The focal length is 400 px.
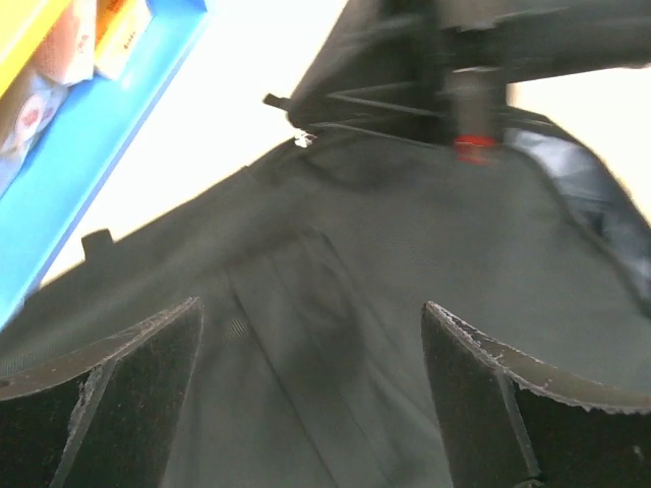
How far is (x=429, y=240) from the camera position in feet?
0.755

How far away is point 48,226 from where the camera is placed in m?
0.314

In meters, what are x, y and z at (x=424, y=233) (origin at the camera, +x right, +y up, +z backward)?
(0.054, 0.008, -0.230)

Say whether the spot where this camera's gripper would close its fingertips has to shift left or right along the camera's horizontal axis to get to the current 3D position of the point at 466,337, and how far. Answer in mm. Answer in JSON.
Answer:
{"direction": "right", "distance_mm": 45}

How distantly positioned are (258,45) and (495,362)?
353mm

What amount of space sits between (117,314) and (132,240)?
2.06 inches

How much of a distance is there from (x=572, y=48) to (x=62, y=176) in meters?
0.354

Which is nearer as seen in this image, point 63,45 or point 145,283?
point 145,283

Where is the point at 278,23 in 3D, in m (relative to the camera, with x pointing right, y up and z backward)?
(-0.049, 0.204, -0.359)

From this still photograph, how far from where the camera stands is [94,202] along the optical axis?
328mm

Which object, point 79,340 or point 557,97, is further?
point 557,97

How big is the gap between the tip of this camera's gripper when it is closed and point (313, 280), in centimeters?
3.9

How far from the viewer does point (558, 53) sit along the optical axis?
110 millimetres

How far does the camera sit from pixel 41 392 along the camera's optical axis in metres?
0.067

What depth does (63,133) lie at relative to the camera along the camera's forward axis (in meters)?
0.321

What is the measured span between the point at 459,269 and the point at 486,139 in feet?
0.348

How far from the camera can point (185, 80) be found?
1.135 feet

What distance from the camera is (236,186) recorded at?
0.714 ft

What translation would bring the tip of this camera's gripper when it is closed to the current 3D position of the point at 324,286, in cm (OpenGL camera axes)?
(0.5, 0.6, -4.0)

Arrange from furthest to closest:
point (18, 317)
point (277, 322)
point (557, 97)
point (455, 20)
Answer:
1. point (557, 97)
2. point (18, 317)
3. point (277, 322)
4. point (455, 20)

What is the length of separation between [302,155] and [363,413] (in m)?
0.139

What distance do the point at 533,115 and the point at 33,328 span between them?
1.090ft

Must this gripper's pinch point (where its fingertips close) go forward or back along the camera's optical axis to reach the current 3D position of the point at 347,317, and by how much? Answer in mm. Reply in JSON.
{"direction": "forward", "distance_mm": 43}

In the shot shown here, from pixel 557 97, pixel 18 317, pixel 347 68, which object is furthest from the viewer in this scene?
pixel 557 97

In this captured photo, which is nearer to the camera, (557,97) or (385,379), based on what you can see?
(385,379)

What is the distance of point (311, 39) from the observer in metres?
0.361

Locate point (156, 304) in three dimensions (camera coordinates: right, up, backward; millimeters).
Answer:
(-86, -28, -193)
